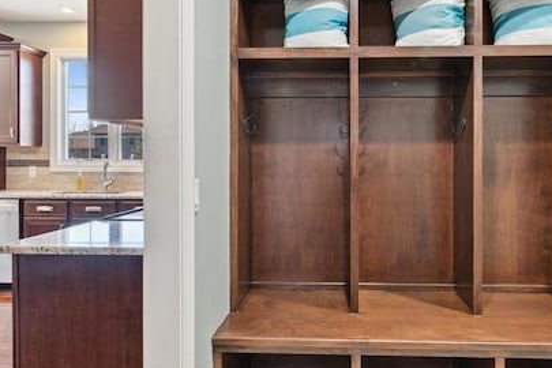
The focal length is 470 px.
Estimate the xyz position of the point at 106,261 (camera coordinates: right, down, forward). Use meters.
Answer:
(-0.59, 0.27, 1.75)

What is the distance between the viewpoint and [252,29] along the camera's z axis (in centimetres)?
221

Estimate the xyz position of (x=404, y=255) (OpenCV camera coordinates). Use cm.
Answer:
(60, 33, 217)

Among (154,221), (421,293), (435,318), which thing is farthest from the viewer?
(421,293)

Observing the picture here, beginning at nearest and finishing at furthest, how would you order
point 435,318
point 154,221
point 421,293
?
point 154,221 < point 435,318 < point 421,293

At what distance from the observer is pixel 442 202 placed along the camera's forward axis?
213 centimetres

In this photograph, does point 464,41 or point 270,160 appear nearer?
point 464,41

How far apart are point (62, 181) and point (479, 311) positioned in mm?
4737

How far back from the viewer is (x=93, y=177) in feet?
17.3

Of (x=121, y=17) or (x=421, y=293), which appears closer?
(x=121, y=17)

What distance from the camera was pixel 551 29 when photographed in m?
1.73

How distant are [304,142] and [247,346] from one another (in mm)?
966

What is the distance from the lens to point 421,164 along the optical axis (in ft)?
7.01

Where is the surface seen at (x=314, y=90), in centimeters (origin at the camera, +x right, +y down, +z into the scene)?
(18, -43, 217)

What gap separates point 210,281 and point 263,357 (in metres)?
0.76

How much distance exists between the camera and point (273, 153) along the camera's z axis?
2227 mm

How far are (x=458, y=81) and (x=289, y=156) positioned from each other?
83 cm

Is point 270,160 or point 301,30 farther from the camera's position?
point 270,160

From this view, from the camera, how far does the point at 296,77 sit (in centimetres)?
214

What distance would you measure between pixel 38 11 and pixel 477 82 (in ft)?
15.5

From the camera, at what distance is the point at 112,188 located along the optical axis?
16.9 ft

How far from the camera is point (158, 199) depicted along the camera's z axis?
1.39 metres

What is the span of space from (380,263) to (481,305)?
51 cm
